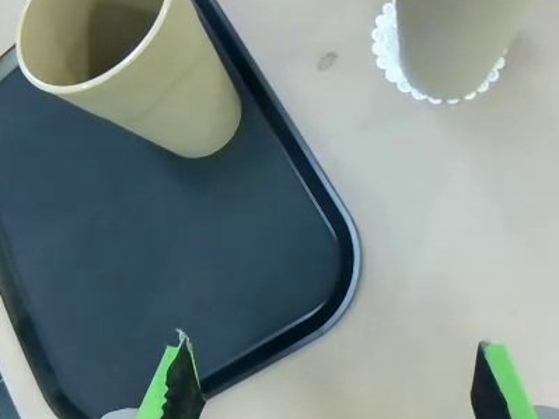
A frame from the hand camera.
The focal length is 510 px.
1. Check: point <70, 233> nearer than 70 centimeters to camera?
yes
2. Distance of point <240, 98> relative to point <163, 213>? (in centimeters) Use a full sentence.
Measured point to point, point <163, 213> and point <240, 98> are 9.8 centimeters apart.
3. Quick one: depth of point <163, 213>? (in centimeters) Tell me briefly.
The distance from the camera to point <163, 213> is 35.5 centimeters.
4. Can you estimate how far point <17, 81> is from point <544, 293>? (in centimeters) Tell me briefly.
The distance from point <544, 293> to point <17, 81> is 45.2 centimeters.
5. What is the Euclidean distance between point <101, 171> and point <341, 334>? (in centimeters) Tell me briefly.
Going straight from point <101, 171> to point <341, 334> covers 21.2 centimeters.
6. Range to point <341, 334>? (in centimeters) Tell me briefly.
The photo places point <341, 334> at a depth of 32.1 centimeters.
